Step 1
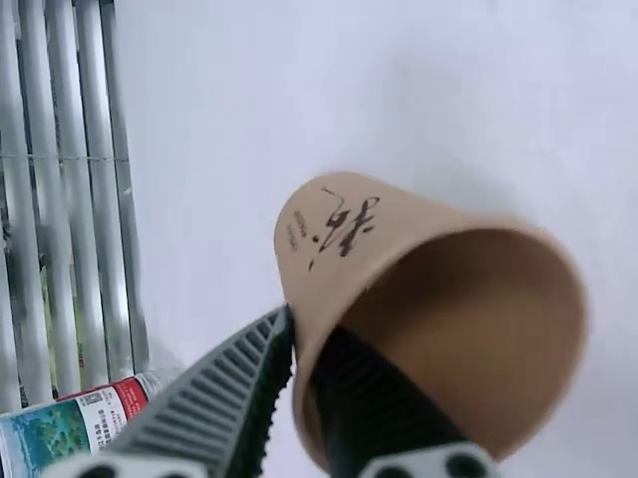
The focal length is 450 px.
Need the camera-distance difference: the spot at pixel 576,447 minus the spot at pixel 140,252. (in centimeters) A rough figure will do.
-31cm

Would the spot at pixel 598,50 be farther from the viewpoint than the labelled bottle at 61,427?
no

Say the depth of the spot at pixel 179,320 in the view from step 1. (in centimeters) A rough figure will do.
41cm

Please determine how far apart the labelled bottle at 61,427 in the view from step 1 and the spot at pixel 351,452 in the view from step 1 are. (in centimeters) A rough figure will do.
34cm

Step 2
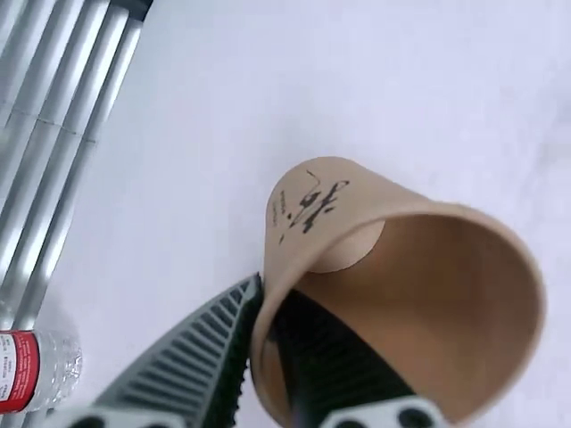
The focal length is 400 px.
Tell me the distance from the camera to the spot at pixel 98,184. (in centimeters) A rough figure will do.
43cm

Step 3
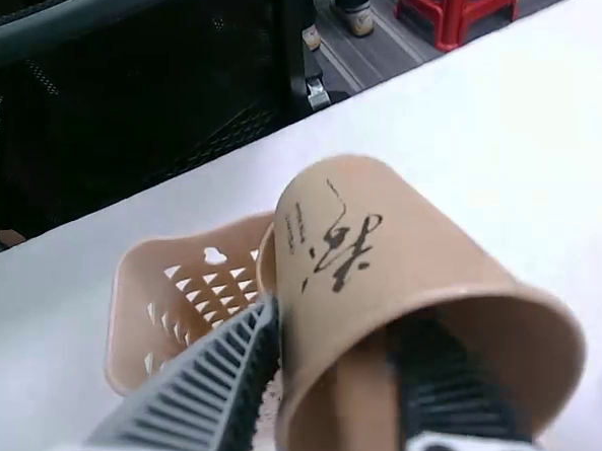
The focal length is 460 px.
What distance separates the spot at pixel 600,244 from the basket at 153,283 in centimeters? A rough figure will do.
31cm

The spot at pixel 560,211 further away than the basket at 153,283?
yes

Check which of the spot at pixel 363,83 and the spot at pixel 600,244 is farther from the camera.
the spot at pixel 363,83

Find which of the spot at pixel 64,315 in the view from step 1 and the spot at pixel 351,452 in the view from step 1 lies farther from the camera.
the spot at pixel 64,315 in the view from step 1

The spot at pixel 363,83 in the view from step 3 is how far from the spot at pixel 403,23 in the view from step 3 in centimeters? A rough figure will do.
30cm

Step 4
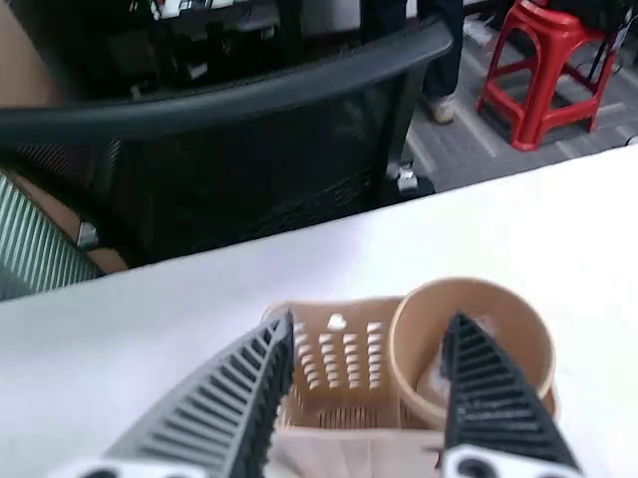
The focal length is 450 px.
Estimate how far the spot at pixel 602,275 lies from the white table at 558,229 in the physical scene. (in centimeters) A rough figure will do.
6cm

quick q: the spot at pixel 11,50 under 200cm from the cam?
yes

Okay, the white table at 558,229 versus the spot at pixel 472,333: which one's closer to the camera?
the spot at pixel 472,333

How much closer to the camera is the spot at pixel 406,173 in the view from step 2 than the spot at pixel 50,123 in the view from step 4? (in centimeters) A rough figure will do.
16cm

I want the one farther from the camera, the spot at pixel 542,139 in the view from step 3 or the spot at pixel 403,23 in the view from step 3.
the spot at pixel 403,23 in the view from step 3

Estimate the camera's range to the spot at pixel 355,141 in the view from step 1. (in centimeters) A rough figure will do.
21cm

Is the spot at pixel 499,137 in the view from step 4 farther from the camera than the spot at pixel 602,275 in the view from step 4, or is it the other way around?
the spot at pixel 499,137 in the view from step 4

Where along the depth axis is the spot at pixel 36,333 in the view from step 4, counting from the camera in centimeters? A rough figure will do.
47cm

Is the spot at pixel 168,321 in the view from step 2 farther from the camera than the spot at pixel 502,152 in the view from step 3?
no

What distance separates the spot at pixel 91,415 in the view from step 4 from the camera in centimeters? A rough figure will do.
40cm

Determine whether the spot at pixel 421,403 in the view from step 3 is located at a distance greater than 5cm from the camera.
yes

